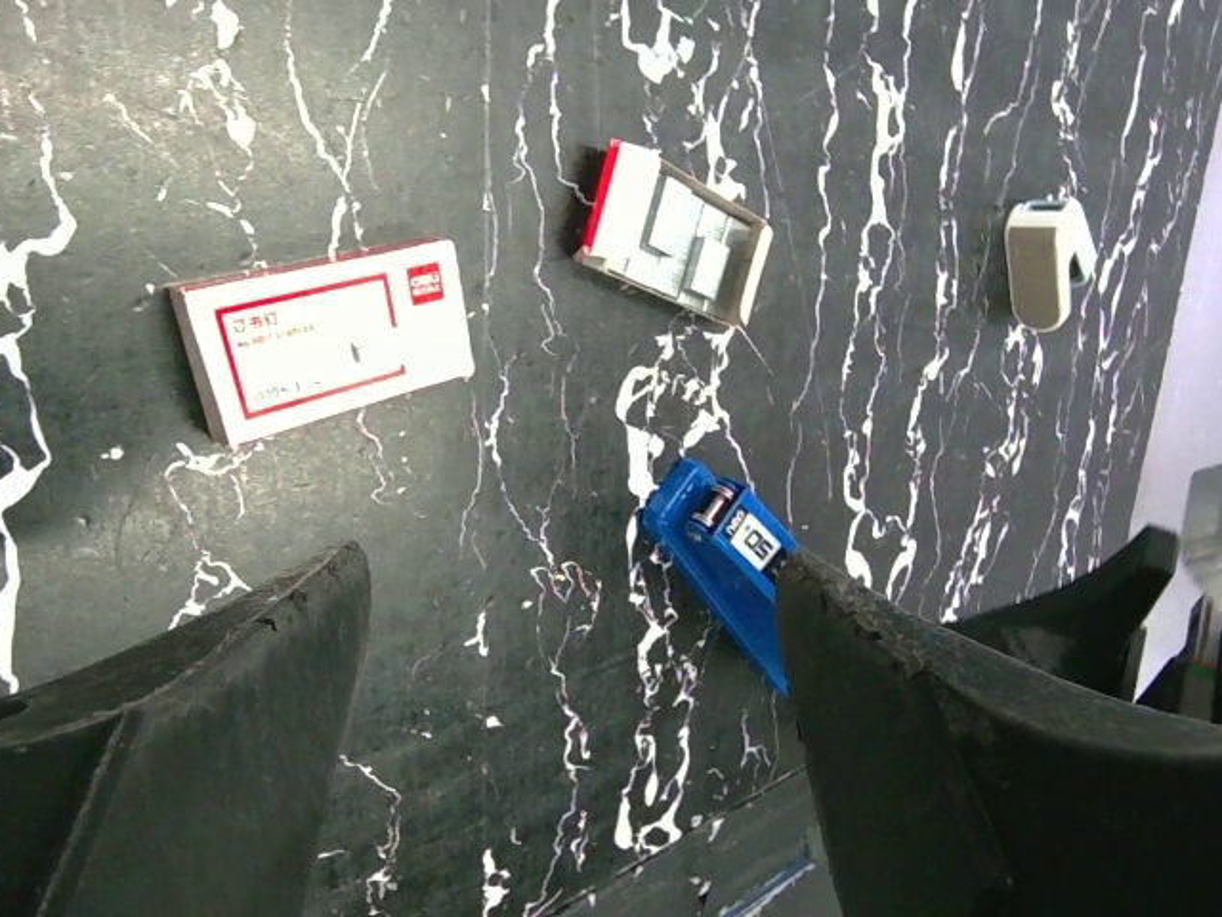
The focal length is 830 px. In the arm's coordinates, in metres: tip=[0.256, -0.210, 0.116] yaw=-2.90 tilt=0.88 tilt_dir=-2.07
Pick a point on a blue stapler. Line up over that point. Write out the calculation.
Blue stapler: pixel (724, 539)
Spot straight below the gripper: (338, 452)
Offset right in the image ≈ 0.122 m
Offset up in the image ≈ -0.044 m
Image right, in the arm's axes = (cos(yaw), sin(yaw)) = (cos(-2.90), sin(-2.90)) = (-0.971, -0.239)
Image up, in the arm's axes = (-sin(yaw), cos(yaw)) = (0.239, -0.971)
Move = offset right · image right + offset up · image up = 0.122 · (-0.971, -0.239) + (-0.044) · (0.239, -0.971) = (-0.129, 0.014) m
Goal = tip + move = (0.256, -0.210) + (-0.129, 0.014) = (0.127, -0.196) m
Distance to move = √((-0.129)² + 0.014²) = 0.130 m
Lined up to begin with (within 0.02 m)? 0.130 ≥ 0.02, so no
